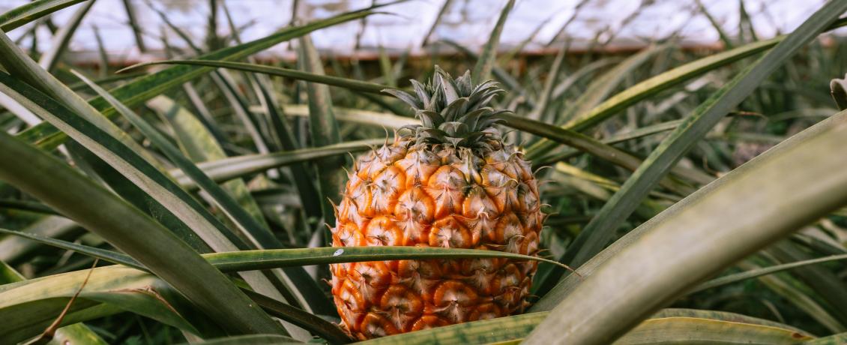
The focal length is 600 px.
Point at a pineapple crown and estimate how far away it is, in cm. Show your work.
Position in the image: (453, 111)
Endpoints: (383, 91), (498, 121)
Apparent size = √((498 − 383)² + (121 − 91)²) = 119 px
Real size ≈ 7.5 cm
Distance = focal length × real size / apparent size = 600 × 7.5 / 119 = 37.8 cm
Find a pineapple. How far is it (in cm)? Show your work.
Position in the image: (437, 211)
Endpoints: (396, 333), (483, 84)
Apparent size = √((483 − 396)² + (333 − 84)²) = 264 px
Real size ≈ 15.3 cm
Distance = focal length × real size / apparent size = 600 × 15.3 / 264 = 34.8 cm
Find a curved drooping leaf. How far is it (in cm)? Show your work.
Position in the image: (187, 73)
Endpoints: (21, 137), (392, 2)
Apparent size = √((392 − 21)² + (137 − 2)²) = 395 px
Real size ≈ 26.7 cm
Distance = focal length × real size / apparent size = 600 × 26.7 / 395 = 40.6 cm
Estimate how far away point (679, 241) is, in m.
0.173
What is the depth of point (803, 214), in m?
0.161
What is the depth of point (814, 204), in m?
0.160
